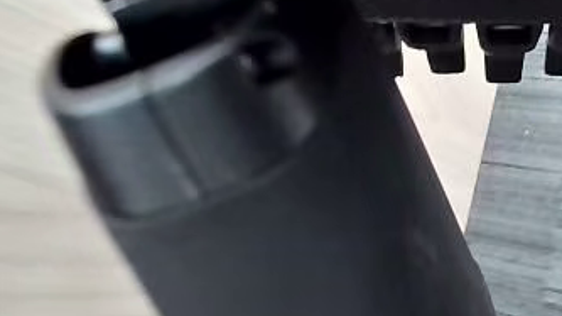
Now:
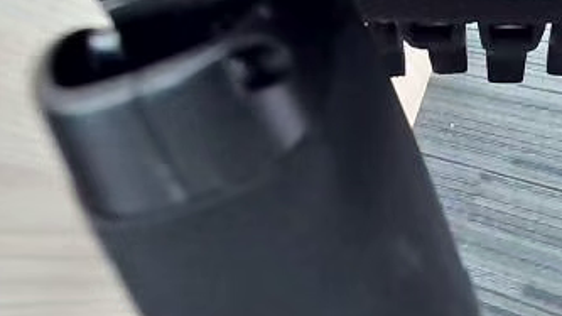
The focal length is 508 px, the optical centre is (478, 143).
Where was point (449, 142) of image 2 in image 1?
[526, 149]
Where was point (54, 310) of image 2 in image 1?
out of view
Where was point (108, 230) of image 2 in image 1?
on the gripper
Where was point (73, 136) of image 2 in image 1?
on the gripper
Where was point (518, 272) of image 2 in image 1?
out of view
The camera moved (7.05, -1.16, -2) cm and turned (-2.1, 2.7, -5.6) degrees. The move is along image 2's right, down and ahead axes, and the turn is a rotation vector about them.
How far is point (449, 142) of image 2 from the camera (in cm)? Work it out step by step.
Match in image 1: (526, 149)
Lens distortion: small
Corrected for the turn = (526, 149) rotated by (2.1, -2.7, 5.6) degrees = (502, 134)
Parallax in x = 502 − 449 = 53 px
Pixels from centre = 502 − 478 = 24 px
Depth = (focal length × move right − pixels from centre × move ahead) ÷ parallax = (508 × 7.05 − 24 × (-2)) ÷ 53 = (3581.4 − (-48)) ÷ 53 = 3629.4 ÷ 53 = 68.5 cm
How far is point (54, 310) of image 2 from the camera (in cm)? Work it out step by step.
Match in image 1: out of view, so can't triangulate
Estimated depth ≈ 31.0 cm
